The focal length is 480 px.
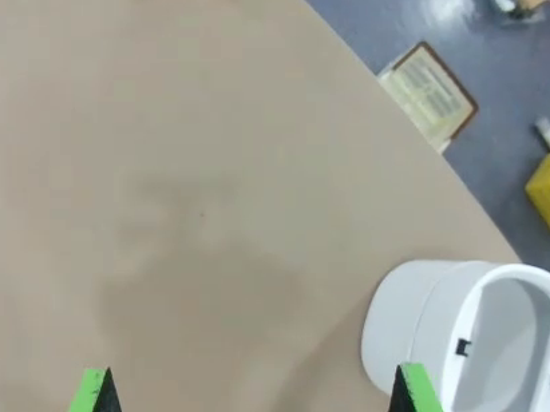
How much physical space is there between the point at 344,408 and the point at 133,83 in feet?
1.119

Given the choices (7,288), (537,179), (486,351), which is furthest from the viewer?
(537,179)

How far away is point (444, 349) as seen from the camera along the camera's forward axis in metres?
0.294

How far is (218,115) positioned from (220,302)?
0.157m

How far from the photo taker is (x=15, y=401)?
1.134ft

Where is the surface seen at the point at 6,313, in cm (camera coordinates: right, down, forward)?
(-22.2, 8.6, 35.1)

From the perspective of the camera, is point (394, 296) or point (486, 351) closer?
point (394, 296)

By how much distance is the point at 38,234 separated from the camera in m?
0.363

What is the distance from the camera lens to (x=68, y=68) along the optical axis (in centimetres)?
37.8

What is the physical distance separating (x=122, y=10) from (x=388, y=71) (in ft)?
3.363

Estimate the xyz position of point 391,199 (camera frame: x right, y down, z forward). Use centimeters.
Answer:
(10.7, -0.6, 43.8)

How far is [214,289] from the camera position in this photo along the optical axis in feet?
1.292

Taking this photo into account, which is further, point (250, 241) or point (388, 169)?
point (388, 169)

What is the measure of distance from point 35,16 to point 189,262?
0.851ft

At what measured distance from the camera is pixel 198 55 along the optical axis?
405 mm

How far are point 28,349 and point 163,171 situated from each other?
0.187 meters

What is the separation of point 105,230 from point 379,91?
27.6 cm

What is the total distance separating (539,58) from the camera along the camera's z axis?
1637mm

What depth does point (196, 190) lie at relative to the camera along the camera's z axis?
396 mm

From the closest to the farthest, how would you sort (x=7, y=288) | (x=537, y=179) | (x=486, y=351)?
(x=7, y=288), (x=486, y=351), (x=537, y=179)

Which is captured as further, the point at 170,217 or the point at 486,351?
the point at 486,351

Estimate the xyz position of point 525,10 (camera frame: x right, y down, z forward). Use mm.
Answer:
(896, -718, 1493)

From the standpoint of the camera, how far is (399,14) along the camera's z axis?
1.490m
